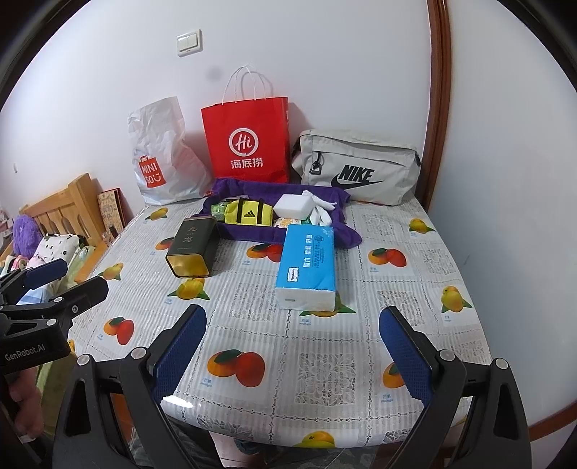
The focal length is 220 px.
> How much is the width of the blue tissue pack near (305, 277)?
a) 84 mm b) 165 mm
a
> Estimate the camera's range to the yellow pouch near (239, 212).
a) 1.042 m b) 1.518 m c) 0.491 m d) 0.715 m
c
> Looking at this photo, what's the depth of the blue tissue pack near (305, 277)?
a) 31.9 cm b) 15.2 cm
a
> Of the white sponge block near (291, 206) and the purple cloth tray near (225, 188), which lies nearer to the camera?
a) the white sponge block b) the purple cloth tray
a
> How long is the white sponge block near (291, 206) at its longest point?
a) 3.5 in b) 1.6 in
a
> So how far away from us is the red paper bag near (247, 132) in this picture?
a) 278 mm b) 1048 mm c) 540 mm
c
